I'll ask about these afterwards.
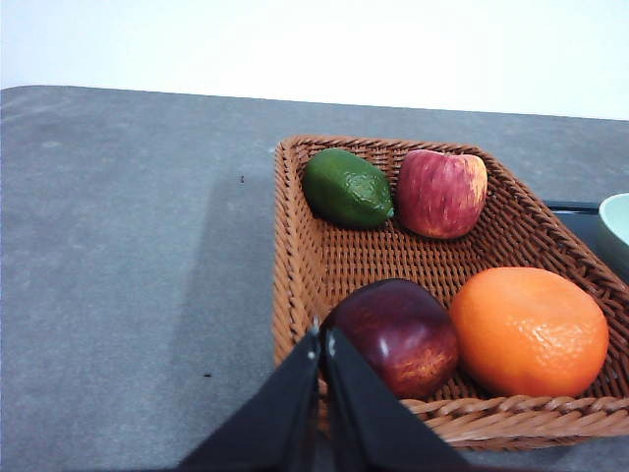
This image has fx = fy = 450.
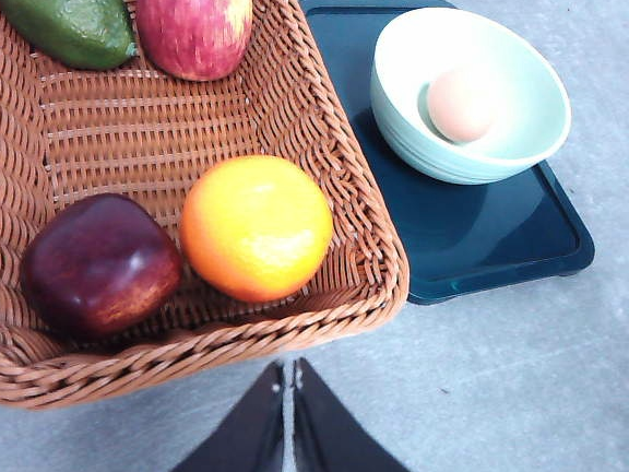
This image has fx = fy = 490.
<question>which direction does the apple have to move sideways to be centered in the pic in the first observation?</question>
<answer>left</answer>
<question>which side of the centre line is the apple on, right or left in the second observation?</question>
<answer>left</answer>
